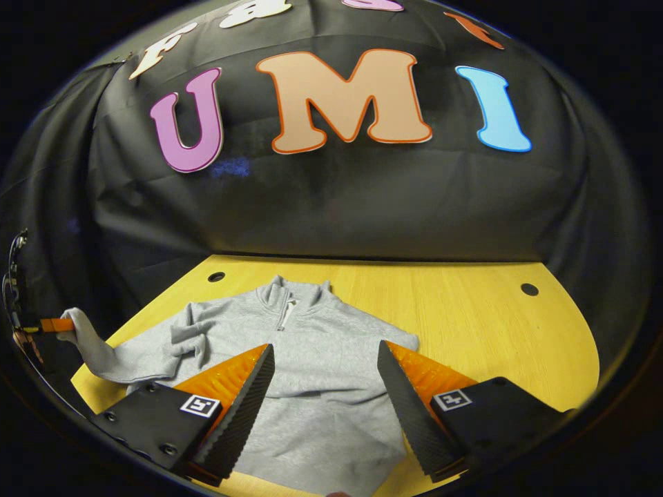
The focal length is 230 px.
Range to the zip collar at [286, 297]?

roughly 46.9 centimetres

Find the distance between point [498, 272] and the camera.

roughly 47.5 centimetres

Which one is more in the foreground, point [319, 368] or point [373, 277]?

point [319, 368]

Which is nearest the camera out of point [165, 123] and point [195, 232]?

point [165, 123]

